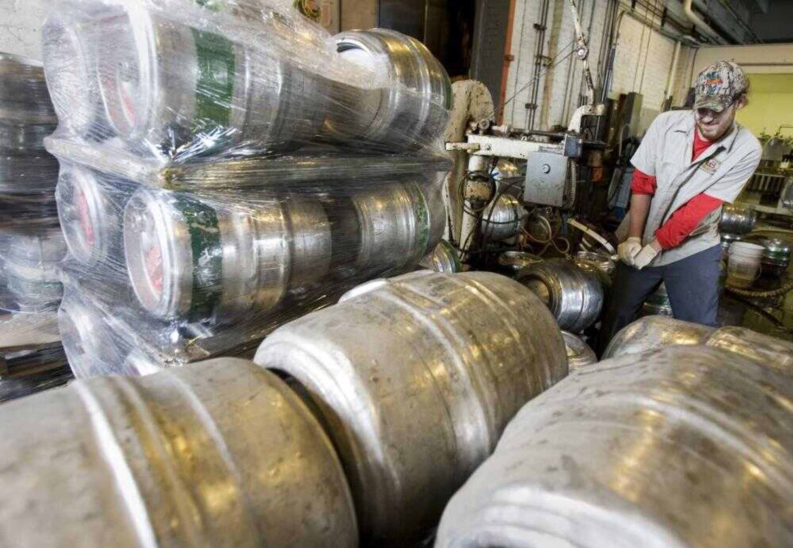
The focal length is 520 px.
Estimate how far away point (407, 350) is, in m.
0.801
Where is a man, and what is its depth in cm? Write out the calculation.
Location: (683, 201)
Edges: (602, 349), (728, 61)
Size in the image = sqrt((728 - 602)^2 + (349 - 61)^2) = 314 px
True size: about 110.9 cm
Distance from the camera = focal length * true size / size in the image = 520 * 110.9 / 314 = 183.7 cm
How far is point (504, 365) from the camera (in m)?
0.846
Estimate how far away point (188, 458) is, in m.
0.639
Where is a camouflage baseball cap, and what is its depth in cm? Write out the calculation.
Location: (718, 86)
Edges: (694, 107), (740, 67)
Size in the image = sqrt((740 - 694)^2 + (107 - 67)^2) = 61 px
True size: about 19.0 cm
Distance from the camera = focal length * true size / size in the image = 520 * 19.0 / 61 = 162.0 cm
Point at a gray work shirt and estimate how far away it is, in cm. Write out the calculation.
Location: (691, 176)
Edges: (652, 265), (736, 123)
Size in the image = sqrt((736 - 652)^2 + (265 - 123)^2) = 165 px
True size: about 57.7 cm
Distance from the camera = focal length * true size / size in the image = 520 * 57.7 / 165 = 181.8 cm
